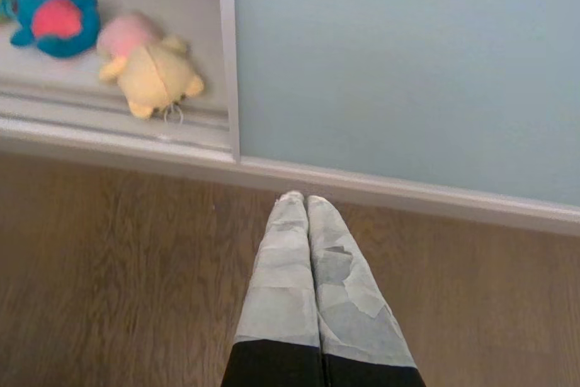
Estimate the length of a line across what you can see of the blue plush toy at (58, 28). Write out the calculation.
Actual size ≈ 12.9 cm
Edge pixels: (19, 28), (99, 28)
Size in pixels = 99 − 19 = 80 px
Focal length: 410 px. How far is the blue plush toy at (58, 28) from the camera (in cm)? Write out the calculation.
Depth = focal length × actual size / size in pixels = 410 × 12.9 / 80 = 66.1 cm
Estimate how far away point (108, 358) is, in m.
0.64
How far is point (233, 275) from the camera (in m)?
0.69
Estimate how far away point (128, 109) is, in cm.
69.6
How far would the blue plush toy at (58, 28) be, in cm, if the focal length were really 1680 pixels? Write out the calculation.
Depth = focal length × actual size / size in pixels = 1680 × 12.9 / 80 = 270.9 cm
